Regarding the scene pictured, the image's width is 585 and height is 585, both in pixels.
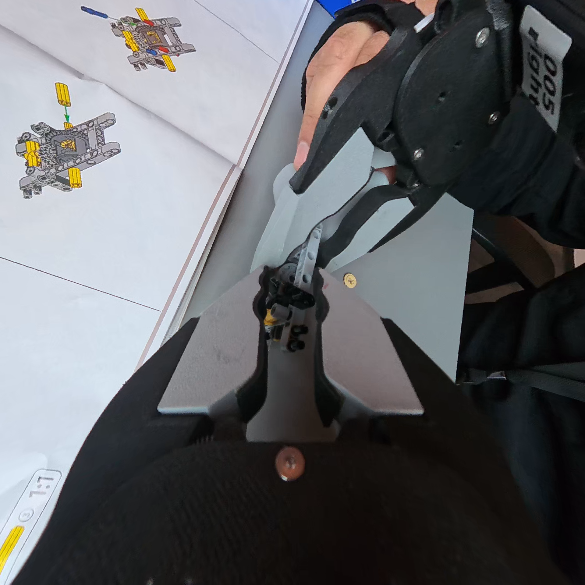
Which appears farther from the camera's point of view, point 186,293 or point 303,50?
point 303,50

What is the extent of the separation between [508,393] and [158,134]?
383 millimetres

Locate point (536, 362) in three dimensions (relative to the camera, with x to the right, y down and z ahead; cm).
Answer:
(25.7, 7.4, 25.9)

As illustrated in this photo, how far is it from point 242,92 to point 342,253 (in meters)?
0.163

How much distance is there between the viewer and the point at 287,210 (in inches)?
5.11

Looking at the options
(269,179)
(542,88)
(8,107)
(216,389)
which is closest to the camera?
(216,389)

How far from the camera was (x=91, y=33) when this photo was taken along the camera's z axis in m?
0.159

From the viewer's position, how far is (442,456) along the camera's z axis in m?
0.055

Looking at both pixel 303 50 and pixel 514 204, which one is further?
pixel 514 204

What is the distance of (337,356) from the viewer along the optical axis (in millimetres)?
78

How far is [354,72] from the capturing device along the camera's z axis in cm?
10.2

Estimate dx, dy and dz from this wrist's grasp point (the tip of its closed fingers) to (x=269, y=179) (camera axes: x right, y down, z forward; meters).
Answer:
(-0.019, -0.078, 0.049)

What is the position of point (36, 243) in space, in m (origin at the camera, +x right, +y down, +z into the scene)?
(-0.130, -0.025, 0.125)

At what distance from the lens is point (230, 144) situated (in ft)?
0.617

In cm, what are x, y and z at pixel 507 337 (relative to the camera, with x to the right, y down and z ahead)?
(25.5, 5.4, 29.1)

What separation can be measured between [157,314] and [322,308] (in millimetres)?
96

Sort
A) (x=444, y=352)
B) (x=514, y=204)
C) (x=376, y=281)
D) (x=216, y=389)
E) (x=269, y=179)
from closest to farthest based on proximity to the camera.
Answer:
(x=216, y=389) < (x=269, y=179) < (x=376, y=281) < (x=444, y=352) < (x=514, y=204)

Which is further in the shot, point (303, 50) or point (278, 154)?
point (303, 50)

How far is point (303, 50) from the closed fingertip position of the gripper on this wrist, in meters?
0.252

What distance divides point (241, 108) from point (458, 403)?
239 millimetres

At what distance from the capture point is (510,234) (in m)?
0.398

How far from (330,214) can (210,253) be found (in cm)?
8.5

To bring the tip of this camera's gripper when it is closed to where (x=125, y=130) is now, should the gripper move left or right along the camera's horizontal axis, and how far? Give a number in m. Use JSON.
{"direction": "left", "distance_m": 0.101}

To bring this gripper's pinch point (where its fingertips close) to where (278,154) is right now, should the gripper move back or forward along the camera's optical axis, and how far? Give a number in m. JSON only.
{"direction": "forward", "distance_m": 0.059}

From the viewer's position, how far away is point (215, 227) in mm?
159

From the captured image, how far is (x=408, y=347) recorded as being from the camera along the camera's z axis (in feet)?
0.269

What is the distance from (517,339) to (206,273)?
0.344 m
